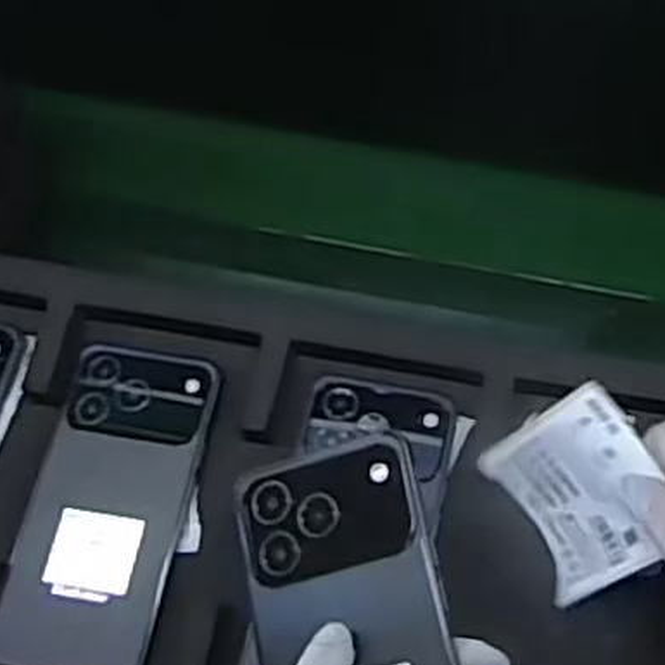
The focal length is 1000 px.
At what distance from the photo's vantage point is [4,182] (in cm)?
78.5

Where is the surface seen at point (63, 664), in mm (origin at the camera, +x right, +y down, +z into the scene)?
(-124, 154, 485)

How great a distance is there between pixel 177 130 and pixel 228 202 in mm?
79

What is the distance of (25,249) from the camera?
2.685ft

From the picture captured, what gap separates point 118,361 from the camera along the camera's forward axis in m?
0.536

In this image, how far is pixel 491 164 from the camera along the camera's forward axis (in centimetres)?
92.5

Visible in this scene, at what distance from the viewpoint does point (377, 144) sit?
3.024 feet

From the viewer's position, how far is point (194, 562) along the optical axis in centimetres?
50.4

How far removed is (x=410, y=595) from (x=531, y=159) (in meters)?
0.623

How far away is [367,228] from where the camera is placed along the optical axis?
937 millimetres

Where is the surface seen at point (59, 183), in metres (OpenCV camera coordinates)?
(-0.216, -0.119, 0.834)

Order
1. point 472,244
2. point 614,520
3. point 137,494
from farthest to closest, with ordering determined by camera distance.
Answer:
1. point 472,244
2. point 137,494
3. point 614,520

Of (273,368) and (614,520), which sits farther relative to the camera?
(273,368)

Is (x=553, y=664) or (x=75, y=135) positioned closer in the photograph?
(x=553, y=664)

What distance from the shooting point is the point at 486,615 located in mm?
466

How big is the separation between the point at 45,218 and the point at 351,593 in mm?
538

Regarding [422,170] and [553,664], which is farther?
[422,170]

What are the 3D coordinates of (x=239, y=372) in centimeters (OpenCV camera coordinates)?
(-4.7, 2.0, 52.6)

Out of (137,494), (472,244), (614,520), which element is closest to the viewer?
(614,520)

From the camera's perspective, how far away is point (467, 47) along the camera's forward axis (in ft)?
2.961

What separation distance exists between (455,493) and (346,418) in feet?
0.218

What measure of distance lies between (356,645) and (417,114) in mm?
629

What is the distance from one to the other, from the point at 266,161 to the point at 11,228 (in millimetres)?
229
